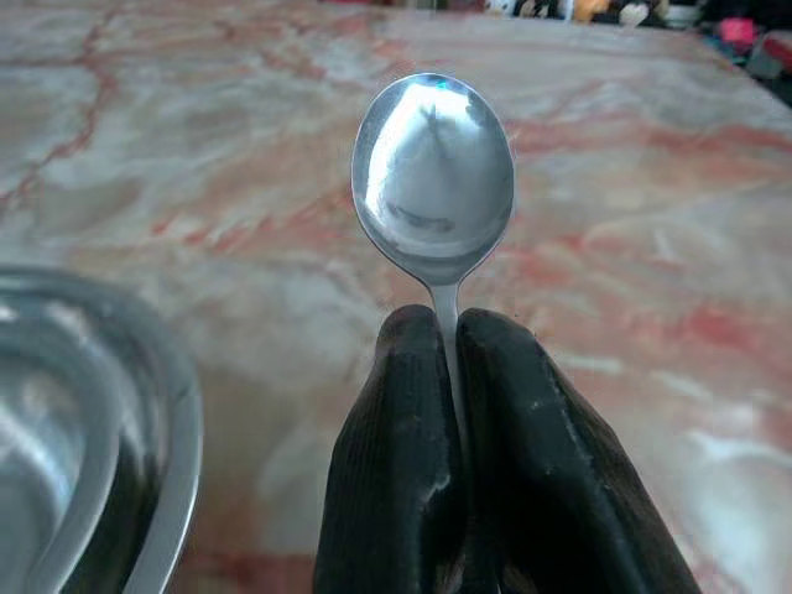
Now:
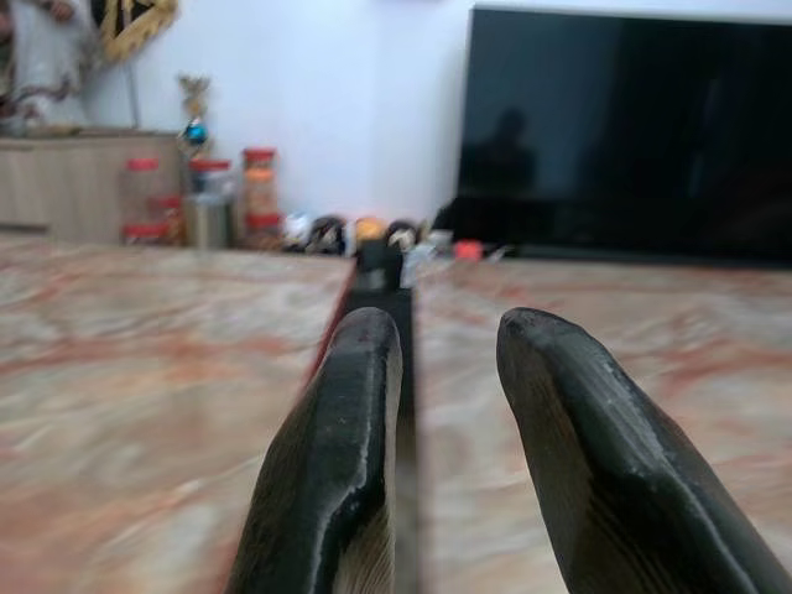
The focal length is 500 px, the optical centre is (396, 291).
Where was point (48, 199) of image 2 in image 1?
out of view
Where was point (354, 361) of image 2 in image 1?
on the gripper
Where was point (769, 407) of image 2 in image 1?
[593, 187]
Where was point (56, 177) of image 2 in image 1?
out of view
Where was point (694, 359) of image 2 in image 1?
[556, 130]
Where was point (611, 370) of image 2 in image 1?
on the gripper
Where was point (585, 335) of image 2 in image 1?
on the gripper
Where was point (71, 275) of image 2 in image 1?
out of view
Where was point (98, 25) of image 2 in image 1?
out of view
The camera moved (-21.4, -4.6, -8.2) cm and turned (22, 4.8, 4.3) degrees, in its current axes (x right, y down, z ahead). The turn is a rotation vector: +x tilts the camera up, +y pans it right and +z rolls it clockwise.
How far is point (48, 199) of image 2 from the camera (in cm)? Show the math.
In image 1: out of view, so can't triangulate
Depth: about 96.2 cm
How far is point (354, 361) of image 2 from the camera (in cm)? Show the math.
In image 1: it moves with the camera, so can't triangulate
Depth: about 7.4 cm
